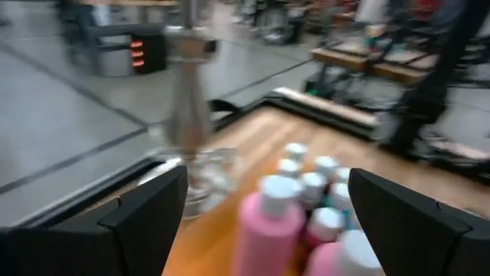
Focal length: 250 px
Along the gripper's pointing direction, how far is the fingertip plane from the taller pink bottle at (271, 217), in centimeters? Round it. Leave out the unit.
6
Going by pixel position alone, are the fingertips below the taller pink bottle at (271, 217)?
no
